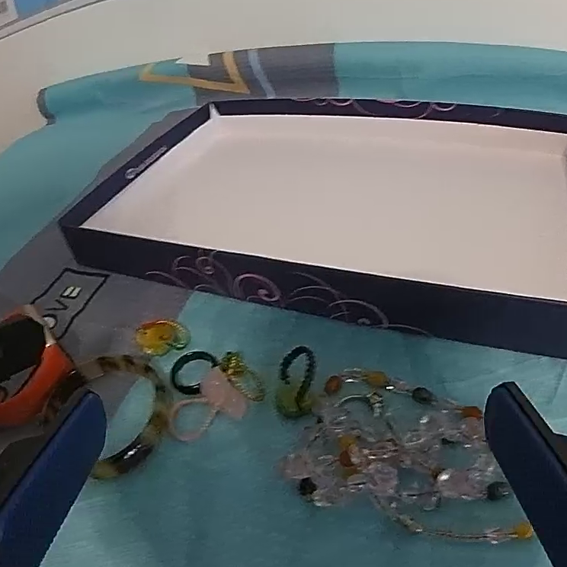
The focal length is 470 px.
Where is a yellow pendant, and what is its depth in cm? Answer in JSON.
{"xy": [158, 334], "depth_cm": 21.0}
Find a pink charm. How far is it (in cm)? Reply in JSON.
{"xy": [205, 407], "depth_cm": 18.5}
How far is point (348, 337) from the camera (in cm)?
20.2
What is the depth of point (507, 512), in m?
0.13
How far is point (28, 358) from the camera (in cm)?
14.8
